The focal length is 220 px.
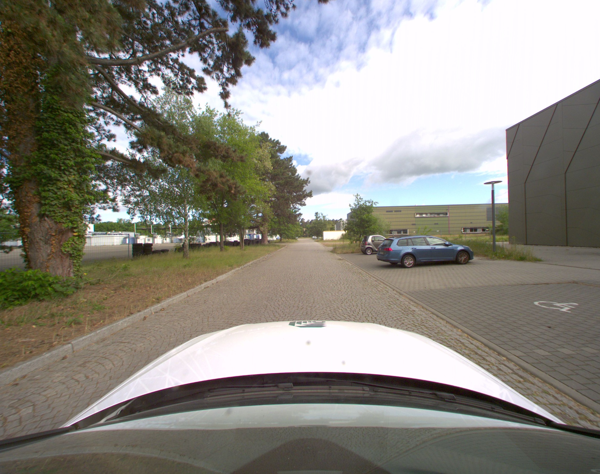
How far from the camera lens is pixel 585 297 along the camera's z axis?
198 inches

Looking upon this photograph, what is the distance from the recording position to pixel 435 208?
239ft

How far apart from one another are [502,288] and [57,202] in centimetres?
1120

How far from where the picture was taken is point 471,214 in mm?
72493

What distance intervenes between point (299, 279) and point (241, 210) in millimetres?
13425

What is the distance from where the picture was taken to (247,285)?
745cm

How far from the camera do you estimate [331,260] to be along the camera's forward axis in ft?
47.6

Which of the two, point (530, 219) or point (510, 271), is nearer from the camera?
point (510, 271)

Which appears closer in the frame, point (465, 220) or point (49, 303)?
point (49, 303)

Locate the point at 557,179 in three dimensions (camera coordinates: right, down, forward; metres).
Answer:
(17.65, -3.85, 15.62)

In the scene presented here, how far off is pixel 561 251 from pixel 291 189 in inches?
848

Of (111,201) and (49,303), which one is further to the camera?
(111,201)

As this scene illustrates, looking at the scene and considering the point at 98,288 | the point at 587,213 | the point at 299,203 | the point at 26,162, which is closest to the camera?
the point at 26,162

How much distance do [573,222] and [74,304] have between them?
24.7 m

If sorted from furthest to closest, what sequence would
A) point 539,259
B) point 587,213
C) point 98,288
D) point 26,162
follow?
point 587,213 > point 539,259 > point 98,288 > point 26,162

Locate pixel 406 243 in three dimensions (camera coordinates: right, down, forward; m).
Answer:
(4.87, 0.39, 10.65)

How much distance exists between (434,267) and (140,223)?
1656 centimetres

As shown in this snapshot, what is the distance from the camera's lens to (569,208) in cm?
1499

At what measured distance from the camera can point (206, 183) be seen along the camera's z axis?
9.03 meters

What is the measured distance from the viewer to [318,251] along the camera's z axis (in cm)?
2295

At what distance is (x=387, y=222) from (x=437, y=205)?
1038 inches

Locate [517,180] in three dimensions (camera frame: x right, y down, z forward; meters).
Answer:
(17.74, -4.55, 18.66)

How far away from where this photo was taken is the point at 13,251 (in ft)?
31.1
